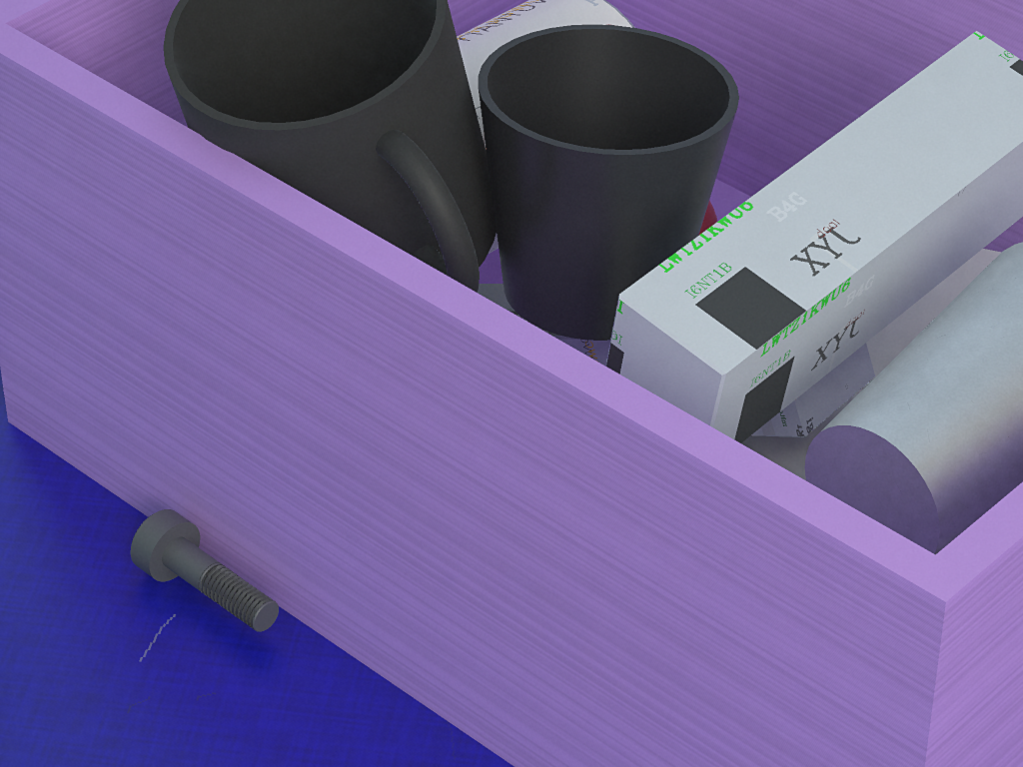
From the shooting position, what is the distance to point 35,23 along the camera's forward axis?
3.182 feet

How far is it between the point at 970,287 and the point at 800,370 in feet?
0.190

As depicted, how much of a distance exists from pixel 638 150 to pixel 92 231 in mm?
188

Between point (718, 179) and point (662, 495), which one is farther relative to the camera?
point (718, 179)

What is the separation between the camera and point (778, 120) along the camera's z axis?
1.137 m

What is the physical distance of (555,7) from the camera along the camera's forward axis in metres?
1.068

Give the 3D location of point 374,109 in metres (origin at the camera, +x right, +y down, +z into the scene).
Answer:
(-0.041, -0.083, 0.887)

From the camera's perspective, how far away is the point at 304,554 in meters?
0.965

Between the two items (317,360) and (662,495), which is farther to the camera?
(317,360)

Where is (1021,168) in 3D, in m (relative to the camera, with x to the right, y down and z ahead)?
(0.162, -0.068, 0.934)

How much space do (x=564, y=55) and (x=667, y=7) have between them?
200mm

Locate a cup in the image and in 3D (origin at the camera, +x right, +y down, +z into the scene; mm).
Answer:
[595,197], at (26, -57, 905)

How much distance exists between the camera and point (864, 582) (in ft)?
2.522

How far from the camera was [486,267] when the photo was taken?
44.63 inches

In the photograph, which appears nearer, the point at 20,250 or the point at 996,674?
the point at 996,674

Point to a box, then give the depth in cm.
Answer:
(831, 247), 88.0 cm

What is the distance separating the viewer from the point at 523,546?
2.862 feet

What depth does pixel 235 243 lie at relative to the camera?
903mm

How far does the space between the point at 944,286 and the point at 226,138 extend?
270 mm
